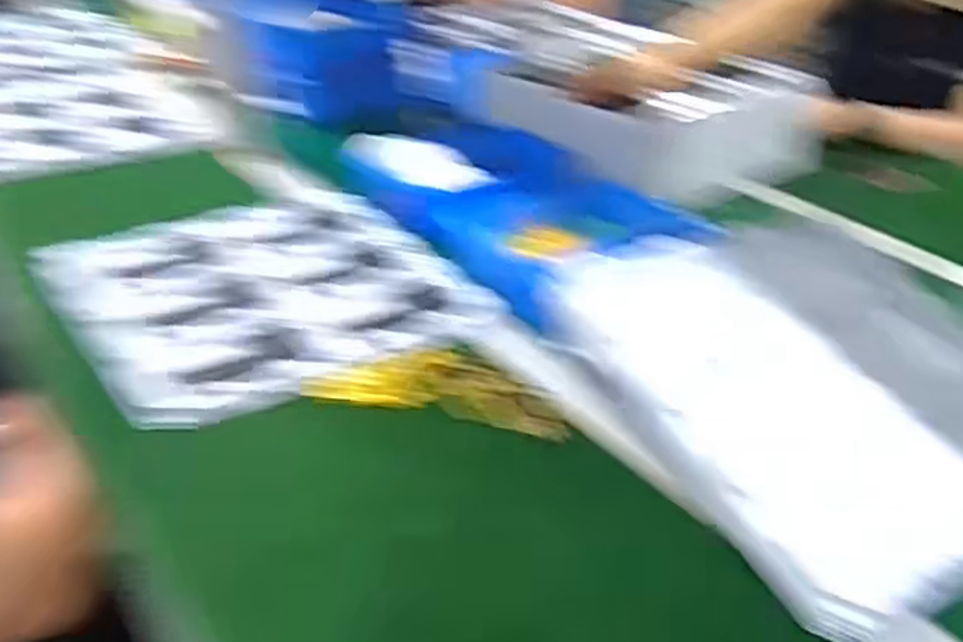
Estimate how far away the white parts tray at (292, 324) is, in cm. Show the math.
Edge pixels: (102, 385), (497, 300)
Actual size ≈ 36.3 cm
Size in the image = √((497 − 102)² + (385 − 300)²) = 404 px
Focal length ≈ 870 px
Depth = focal length × actual size ÷ size in the image = 870 × 36.3 ÷ 404 = 78.2 cm
